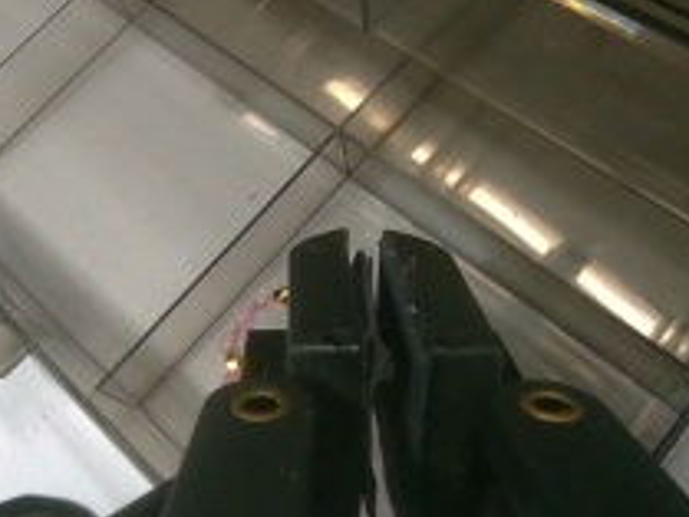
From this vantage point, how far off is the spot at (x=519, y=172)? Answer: It's 5.7 inches away.
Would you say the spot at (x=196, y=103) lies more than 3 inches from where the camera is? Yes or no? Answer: yes
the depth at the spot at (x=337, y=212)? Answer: The camera is 5.8 inches from the spot at (x=337, y=212).
